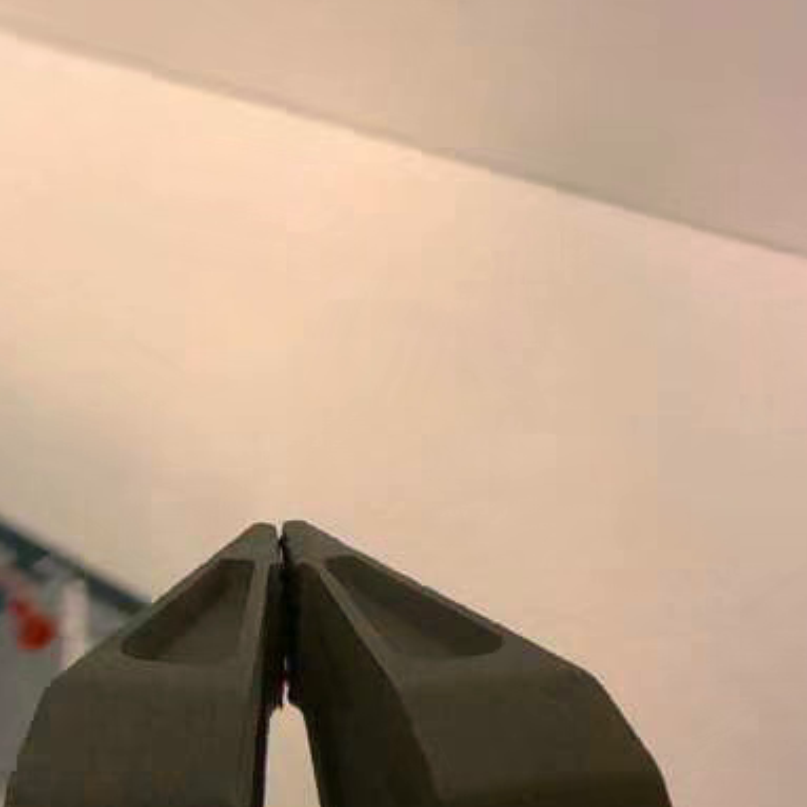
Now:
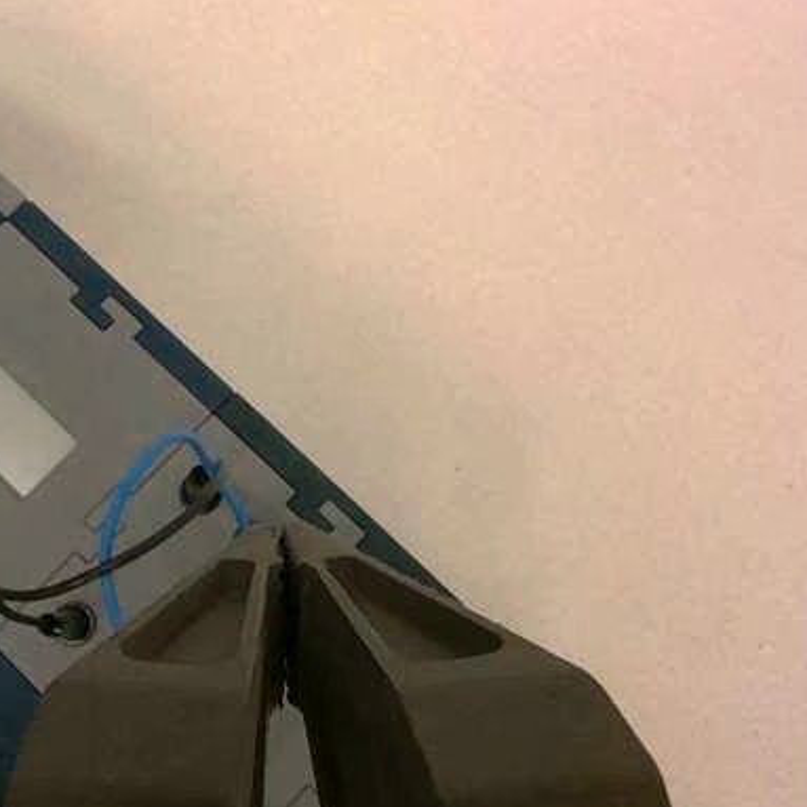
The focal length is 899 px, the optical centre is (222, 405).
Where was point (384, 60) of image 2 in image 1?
[78, 256]
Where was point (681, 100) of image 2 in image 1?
[307, 236]
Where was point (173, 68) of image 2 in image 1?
out of view
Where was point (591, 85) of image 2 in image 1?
[238, 240]
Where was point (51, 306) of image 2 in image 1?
out of view
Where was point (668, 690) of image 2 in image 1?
hidden
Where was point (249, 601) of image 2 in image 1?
on the gripper
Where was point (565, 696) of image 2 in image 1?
on the gripper
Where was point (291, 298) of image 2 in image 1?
[33, 442]
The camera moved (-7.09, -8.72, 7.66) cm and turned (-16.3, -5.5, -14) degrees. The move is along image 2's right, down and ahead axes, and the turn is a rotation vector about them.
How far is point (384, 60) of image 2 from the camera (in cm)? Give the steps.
In image 1: (78, 256)
Lens distortion: small
With the camera's turn undone = (78, 256) rotated by (16.3, 5.5, 14) degrees = (232, -46)
Disparity in x = 232 - 384 = -152 px
Pixels from centre = 232 - 222 = 10 px
Depth = (focal length · move right - pixels from centre · move ahead) / disparity = (899 · (-7.09) - 10 · 7.66) / (-152) = (-6373.91 - 76.6) / (-152) = -6450.51 / (-152) = 42.4 cm
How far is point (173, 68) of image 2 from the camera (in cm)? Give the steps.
In image 1: out of view, so can't triangulate
Depth ≈ 41.9 cm
